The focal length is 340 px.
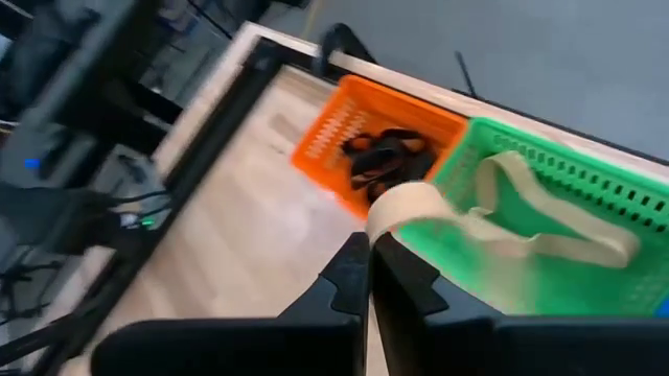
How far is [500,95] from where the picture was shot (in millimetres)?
1242

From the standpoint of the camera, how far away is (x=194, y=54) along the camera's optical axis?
2689mm

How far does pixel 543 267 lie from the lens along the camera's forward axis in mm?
251

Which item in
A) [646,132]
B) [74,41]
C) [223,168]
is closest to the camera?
[223,168]

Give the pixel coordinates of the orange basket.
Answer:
(345, 130)

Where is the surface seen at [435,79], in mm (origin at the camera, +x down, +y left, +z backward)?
(-459, -395, -1425)

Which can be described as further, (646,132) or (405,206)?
(646,132)

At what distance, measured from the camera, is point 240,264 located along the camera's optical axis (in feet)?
1.39

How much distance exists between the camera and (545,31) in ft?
4.04

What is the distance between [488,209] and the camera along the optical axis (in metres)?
0.28

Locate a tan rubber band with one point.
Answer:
(418, 204)

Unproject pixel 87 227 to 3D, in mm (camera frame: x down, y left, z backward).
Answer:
(51, 345, -459)

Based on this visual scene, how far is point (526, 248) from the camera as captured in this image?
0.824 feet

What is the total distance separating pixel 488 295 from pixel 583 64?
120.9cm

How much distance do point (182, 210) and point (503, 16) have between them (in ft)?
4.64

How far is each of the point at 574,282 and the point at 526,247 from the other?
1.50 inches

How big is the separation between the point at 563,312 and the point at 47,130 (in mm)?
860

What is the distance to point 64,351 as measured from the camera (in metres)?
0.54

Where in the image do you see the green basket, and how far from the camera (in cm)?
[544,210], 24.4 cm

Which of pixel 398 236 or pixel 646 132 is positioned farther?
pixel 646 132
